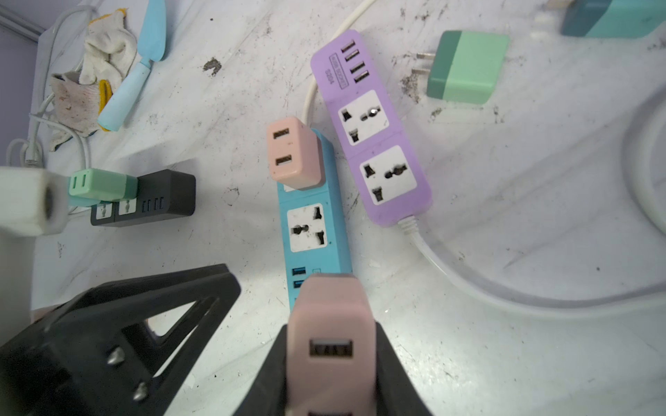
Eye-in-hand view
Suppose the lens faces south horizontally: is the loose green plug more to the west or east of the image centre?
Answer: west
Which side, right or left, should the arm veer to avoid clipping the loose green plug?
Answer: left
